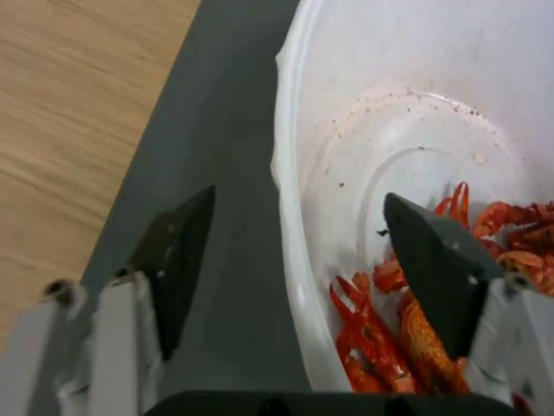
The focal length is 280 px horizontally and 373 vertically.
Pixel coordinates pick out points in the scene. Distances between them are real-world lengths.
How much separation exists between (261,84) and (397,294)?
0.458 feet

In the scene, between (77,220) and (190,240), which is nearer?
(190,240)

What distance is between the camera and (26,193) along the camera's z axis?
16.2 centimetres

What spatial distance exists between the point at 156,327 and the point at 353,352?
10.5cm

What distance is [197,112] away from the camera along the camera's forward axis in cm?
19.2

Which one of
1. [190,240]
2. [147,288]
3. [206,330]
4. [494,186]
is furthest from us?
[494,186]

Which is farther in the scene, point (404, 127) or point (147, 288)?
point (404, 127)

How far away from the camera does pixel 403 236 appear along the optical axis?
0.122 m

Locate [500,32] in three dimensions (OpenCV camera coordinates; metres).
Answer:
(0.136, -0.081, 0.169)

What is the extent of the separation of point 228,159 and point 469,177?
0.159 metres

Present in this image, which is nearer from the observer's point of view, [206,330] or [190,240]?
[190,240]

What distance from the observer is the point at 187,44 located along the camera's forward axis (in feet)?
0.677

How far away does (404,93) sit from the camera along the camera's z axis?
190 millimetres

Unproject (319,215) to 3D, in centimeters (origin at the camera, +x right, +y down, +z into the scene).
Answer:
(2.6, 0.3, 17.0)

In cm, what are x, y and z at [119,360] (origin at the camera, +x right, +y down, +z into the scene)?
(-3.8, 2.8, 6.8)

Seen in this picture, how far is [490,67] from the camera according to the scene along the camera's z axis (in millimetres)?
179

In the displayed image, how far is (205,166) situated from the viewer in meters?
0.181

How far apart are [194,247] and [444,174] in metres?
0.165

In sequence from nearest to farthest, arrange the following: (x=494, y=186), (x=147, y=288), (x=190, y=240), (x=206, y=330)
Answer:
1. (x=147, y=288)
2. (x=190, y=240)
3. (x=206, y=330)
4. (x=494, y=186)

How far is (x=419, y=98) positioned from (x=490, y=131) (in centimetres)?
5.1

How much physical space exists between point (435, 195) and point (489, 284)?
0.370 ft

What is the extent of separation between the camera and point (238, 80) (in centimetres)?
20.4

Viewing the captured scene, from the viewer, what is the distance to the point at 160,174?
17.6 cm
